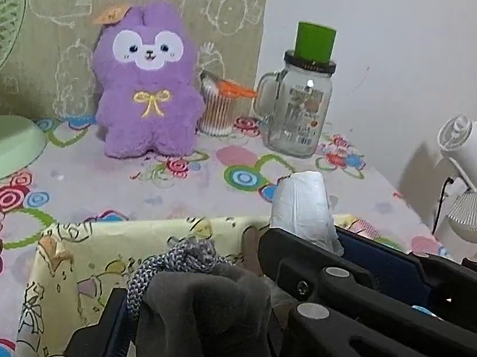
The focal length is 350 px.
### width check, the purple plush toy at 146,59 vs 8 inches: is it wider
no

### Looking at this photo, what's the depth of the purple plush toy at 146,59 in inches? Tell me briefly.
The purple plush toy at 146,59 appears at a camera distance of 16.0 inches.

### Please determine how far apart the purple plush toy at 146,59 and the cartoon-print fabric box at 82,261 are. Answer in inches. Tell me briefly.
The purple plush toy at 146,59 and the cartoon-print fabric box at 82,261 are 11.9 inches apart.

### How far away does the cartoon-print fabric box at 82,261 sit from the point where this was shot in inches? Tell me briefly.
The distance from the camera to the cartoon-print fabric box at 82,261 is 7.6 inches.

